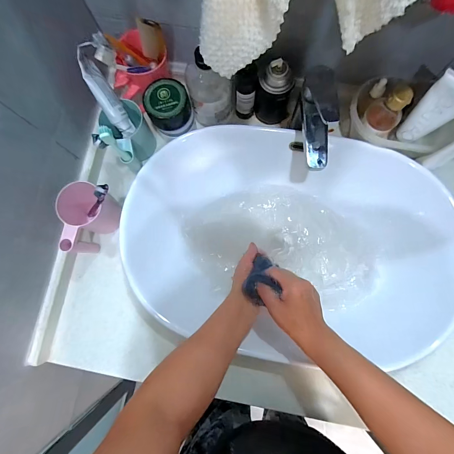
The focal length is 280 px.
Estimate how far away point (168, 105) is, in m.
0.473
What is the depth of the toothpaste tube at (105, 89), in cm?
46.2
